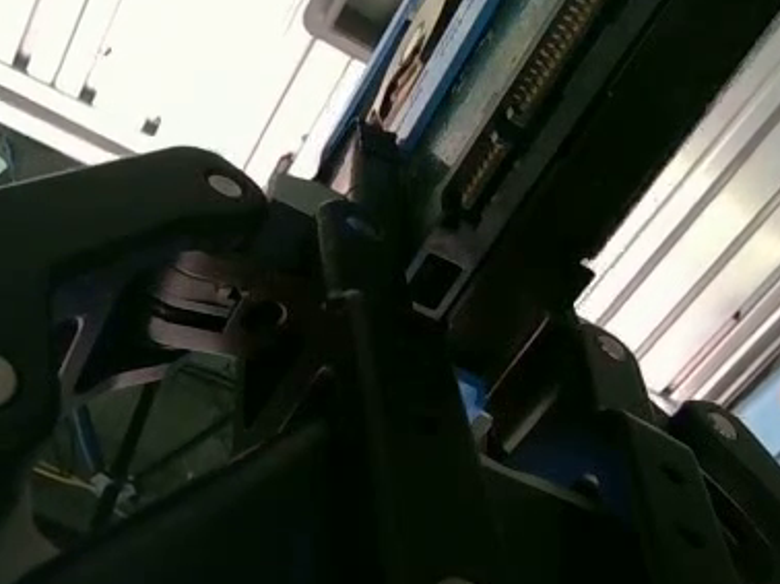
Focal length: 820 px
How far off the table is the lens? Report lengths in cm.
46.6 centimetres
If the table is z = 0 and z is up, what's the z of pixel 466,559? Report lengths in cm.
41.8 centimetres
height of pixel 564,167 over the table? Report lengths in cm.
36.0 centimetres
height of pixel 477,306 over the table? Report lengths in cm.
36.1 centimetres
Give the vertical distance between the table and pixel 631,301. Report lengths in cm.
0.0 centimetres
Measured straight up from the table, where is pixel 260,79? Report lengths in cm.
0.0 centimetres
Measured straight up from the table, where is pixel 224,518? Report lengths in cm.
41.5 centimetres
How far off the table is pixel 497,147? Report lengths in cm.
35.7 centimetres
